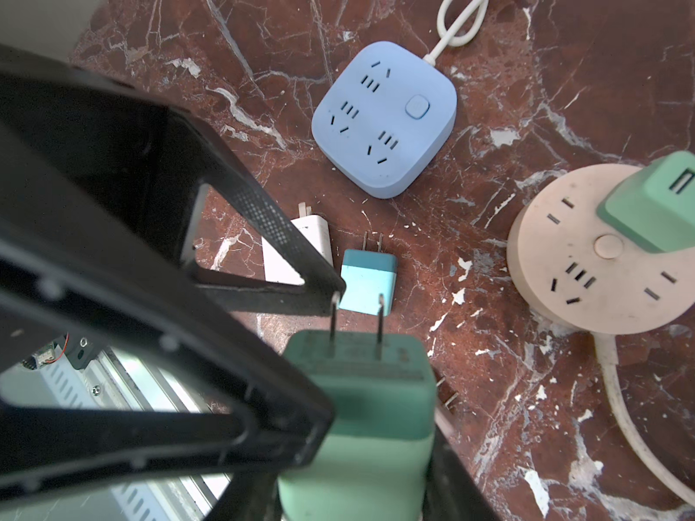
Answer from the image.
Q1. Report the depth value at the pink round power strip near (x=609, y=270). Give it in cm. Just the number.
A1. 18.1

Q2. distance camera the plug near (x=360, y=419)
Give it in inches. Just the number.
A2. 2.7

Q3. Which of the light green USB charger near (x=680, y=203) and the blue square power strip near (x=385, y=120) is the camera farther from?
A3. blue square power strip

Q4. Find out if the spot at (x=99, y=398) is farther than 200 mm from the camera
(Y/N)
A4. Y

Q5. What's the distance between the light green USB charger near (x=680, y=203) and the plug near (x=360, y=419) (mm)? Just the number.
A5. 180

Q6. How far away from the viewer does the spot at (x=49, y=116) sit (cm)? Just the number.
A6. 6.2

